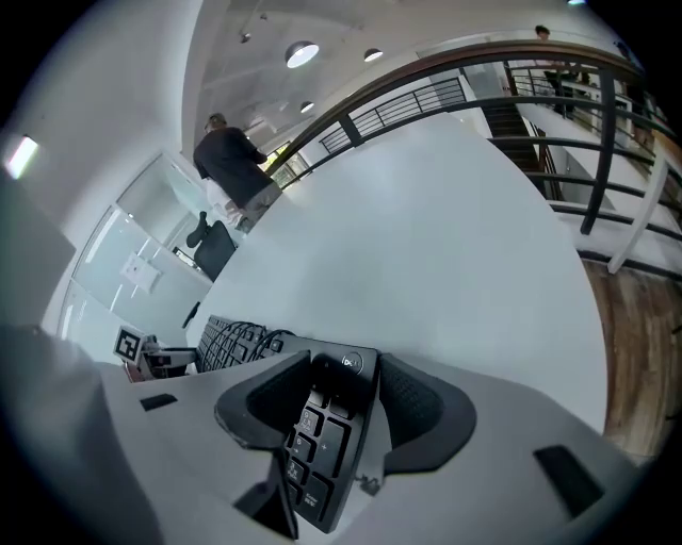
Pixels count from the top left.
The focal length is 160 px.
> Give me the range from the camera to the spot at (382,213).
0.203 metres
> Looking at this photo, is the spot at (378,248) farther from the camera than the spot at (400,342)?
Yes
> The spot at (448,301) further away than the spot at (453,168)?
No
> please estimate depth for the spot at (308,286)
0.197 metres
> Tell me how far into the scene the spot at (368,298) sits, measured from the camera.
0.138 metres
